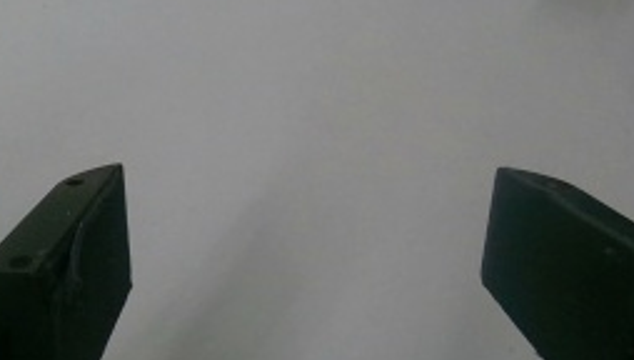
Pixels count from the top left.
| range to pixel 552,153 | 0.21 metres. |
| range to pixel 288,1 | 0.22 metres. |
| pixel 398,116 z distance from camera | 0.20 metres. |
